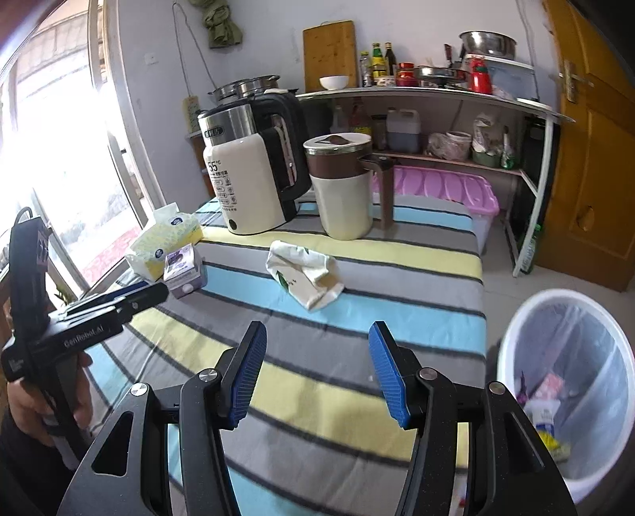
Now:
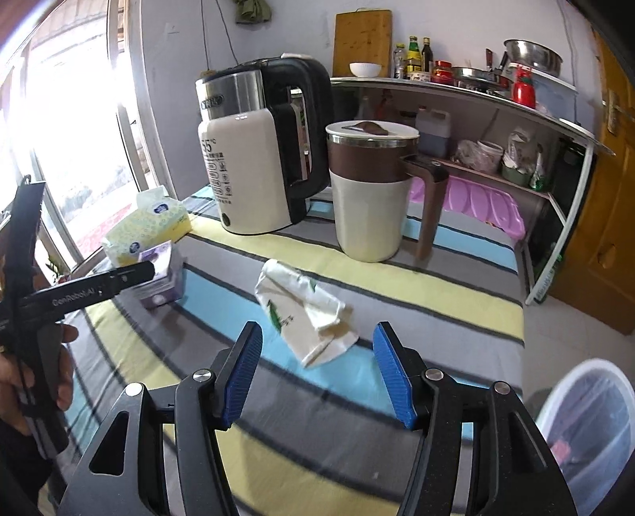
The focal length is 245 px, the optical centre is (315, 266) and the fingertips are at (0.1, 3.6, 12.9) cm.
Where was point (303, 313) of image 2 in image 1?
[303, 275]
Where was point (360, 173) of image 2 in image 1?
[332, 173]
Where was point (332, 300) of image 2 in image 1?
[320, 256]
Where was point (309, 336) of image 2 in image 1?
[309, 290]
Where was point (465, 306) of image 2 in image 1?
[427, 259]
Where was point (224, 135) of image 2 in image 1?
[226, 157]
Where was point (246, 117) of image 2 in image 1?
[242, 141]
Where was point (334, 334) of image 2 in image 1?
[327, 287]
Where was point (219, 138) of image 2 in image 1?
[223, 160]
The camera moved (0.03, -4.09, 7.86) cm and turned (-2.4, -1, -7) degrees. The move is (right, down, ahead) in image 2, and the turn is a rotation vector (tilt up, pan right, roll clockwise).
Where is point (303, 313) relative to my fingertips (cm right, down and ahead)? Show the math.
Same point in image 1: (303, 275)
Lens distortion: small
With the camera's turn undone = (303, 275) rotated by (2.4, 1, 7) degrees = (307, 263)
Parallax in y = 263 - 313 = -50 px
Pixels from centre = 263 - 266 = -3 px
Depth = (focal length × move down - pixels from centre × move ahead) / parallax = (245 × (-4.09) - (-3) × 7.86) / (-50) = (-1002.05 - (-23.58)) / (-50) = -978.47 / (-50) = 19.6 cm
Right of the camera = (x - centre x) × depth / focal length = (303 - 315) × 19.6 / 245 = -1.0 cm
Down from the camera = (y - centre y) × depth / focal length = (313 - 266) × 19.6 / 245 = 3.8 cm
From the fingertips = (right, down, depth) - fingertips = (-1.0, 3.8, 19.6) - (0.1, 3.6, 12.9) = (-1.1, 0.2, 6.7) cm
If I closed now, would that point be between the fingertips? no
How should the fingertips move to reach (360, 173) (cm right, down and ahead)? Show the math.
Same point in image 1: (332, 173)
Lens distortion: too large to triangulate
Depth by eye ≈ 19.4 cm
Right of the camera ≈ 3.7 cm
Down from the camera ≈ -7.9 cm
From the fingertips = (right, down, depth) - fingertips = (3.7, -7.9, 19.4) - (0.1, 3.6, 12.9) = (3.6, -11.5, 6.5) cm
If I closed now, would that point be between the fingertips? no
